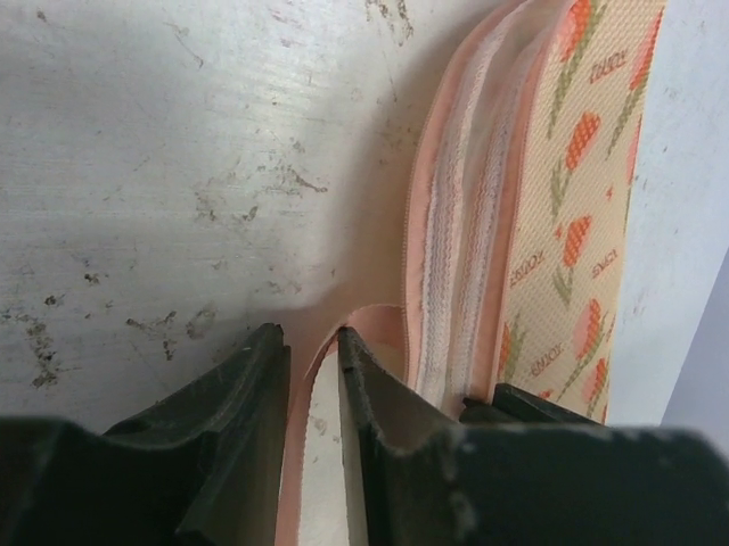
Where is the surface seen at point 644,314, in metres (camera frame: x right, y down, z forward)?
(0.233, 0.035, 0.429)

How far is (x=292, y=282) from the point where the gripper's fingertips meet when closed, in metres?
0.017

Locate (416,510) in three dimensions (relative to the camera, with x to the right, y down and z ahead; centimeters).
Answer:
(0.3, 1.6, 3.3)

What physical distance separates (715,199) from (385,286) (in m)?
0.431

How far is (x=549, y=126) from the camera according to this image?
0.576ft

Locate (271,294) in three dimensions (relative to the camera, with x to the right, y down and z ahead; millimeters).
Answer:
(-28, 6, 145)

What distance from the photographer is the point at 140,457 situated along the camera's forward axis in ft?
0.131

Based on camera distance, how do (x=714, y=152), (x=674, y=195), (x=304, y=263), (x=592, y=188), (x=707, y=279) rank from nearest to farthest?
1. (x=304, y=263)
2. (x=592, y=188)
3. (x=674, y=195)
4. (x=714, y=152)
5. (x=707, y=279)

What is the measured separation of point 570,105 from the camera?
179 millimetres

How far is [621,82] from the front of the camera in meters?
0.192

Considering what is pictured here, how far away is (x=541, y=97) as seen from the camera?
16.2 centimetres

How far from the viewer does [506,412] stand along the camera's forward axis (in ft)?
0.552

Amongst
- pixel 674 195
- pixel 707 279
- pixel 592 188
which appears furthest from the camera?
pixel 707 279

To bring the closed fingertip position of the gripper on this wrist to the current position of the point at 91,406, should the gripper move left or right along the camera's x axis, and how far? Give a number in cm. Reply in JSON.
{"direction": "left", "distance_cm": 5.1}

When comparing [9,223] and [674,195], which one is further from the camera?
[674,195]

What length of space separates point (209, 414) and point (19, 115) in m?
0.068

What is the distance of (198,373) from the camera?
13.6cm

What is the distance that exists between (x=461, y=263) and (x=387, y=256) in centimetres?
3.1

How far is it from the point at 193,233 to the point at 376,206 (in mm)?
65

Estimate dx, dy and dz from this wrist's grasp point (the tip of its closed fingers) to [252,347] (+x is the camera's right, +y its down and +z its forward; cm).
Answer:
(-1.0, -0.1, -3.1)

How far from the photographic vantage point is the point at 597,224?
219 mm

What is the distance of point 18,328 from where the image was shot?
0.326ft

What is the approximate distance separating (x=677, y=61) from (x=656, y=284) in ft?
0.628

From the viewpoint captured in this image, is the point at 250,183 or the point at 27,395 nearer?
the point at 27,395

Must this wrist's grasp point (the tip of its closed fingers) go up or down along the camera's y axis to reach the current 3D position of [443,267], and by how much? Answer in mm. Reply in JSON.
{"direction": "up", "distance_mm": 20}

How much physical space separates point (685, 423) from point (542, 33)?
2.260ft

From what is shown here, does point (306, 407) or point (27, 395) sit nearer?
point (27, 395)
